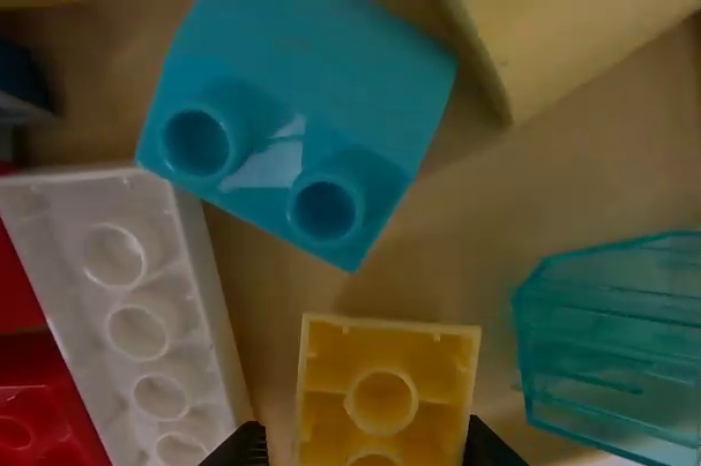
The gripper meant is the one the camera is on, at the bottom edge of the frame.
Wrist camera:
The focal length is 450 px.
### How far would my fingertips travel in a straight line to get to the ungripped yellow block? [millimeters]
16

